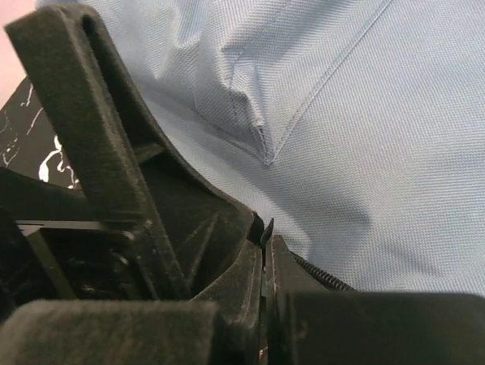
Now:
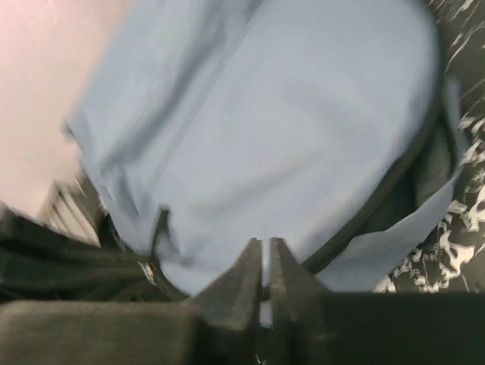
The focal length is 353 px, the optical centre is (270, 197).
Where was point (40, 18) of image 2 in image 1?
out of view
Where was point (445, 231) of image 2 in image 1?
out of view
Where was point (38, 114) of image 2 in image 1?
out of view
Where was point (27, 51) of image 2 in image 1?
out of view
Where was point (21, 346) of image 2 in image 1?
on the gripper
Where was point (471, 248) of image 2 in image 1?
out of view
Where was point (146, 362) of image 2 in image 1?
on the gripper
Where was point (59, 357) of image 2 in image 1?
on the gripper
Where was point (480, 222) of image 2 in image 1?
out of view
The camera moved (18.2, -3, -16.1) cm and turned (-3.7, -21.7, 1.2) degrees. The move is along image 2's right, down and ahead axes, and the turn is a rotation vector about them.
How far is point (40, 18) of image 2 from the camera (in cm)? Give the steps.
Same point in image 1: out of view, so can't triangulate
Estimated depth: about 54.8 cm
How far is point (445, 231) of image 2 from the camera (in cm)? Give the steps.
Same point in image 1: out of view, so can't triangulate
Estimated depth: about 29.1 cm
